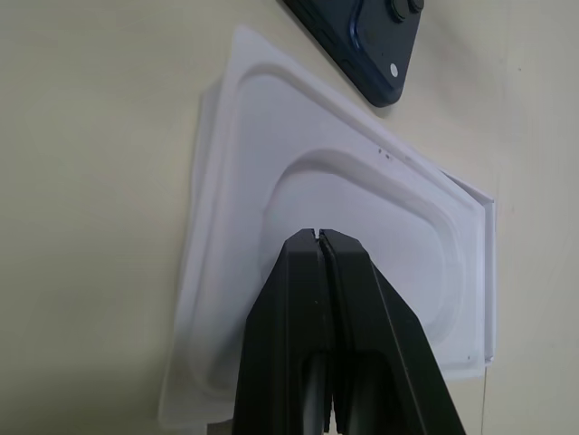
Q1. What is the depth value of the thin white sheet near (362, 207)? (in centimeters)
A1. 12.7cm

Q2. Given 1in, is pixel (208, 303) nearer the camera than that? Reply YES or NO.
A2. NO

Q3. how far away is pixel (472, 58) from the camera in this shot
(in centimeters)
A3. 25.1cm

